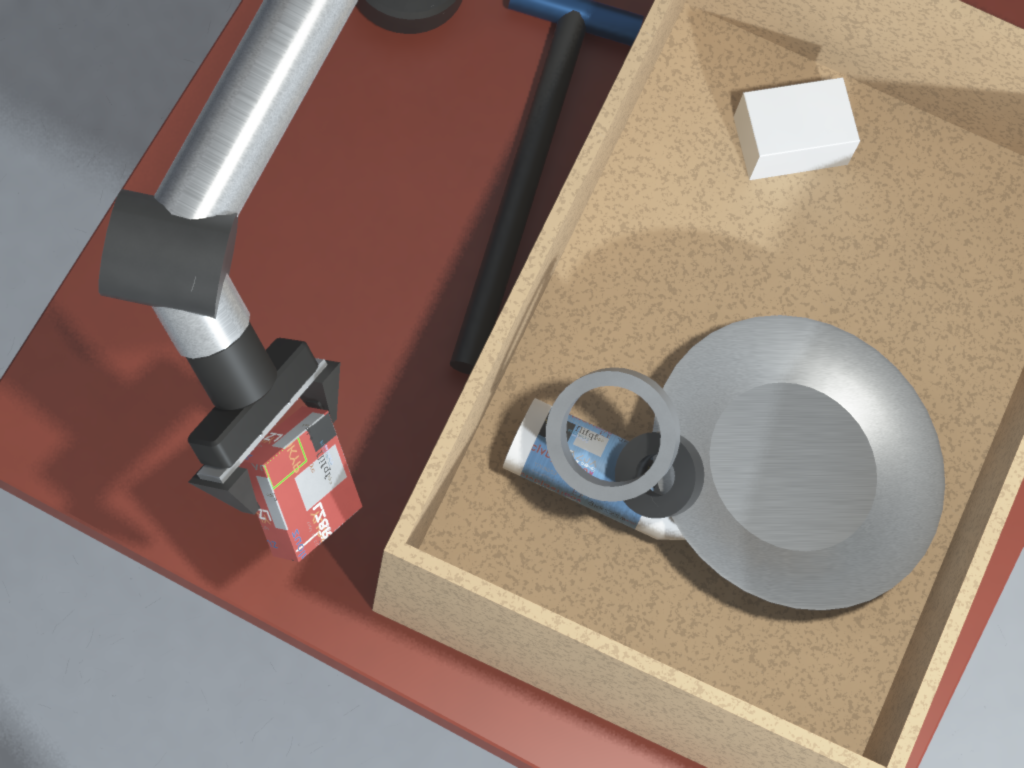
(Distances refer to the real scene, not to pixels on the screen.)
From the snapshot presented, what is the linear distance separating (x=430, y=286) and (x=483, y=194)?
9.2 centimetres

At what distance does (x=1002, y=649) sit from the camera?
3.159m

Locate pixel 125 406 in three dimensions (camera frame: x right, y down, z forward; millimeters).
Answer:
(-303, 18, 2215)

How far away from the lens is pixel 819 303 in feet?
7.535

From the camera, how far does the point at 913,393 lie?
2.243m

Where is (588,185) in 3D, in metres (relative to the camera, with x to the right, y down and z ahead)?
(0.060, -0.156, 2.217)

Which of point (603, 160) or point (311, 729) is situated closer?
point (603, 160)

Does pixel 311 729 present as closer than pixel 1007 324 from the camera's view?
No

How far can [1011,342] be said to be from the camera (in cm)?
230.2

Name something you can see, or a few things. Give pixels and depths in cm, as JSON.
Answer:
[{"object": "box", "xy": [301, 483], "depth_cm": 203.8}, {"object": "plate", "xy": [805, 462], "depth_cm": 221.1}]

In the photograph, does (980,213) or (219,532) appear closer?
(219,532)

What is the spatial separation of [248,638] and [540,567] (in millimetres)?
942

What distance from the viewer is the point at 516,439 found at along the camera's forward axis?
7.133ft

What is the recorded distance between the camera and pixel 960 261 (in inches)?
91.37

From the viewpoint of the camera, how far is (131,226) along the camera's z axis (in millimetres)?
1900

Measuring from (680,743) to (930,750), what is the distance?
1040 mm

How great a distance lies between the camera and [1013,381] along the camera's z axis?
2.290 m

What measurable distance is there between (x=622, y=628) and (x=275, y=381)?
0.369 metres
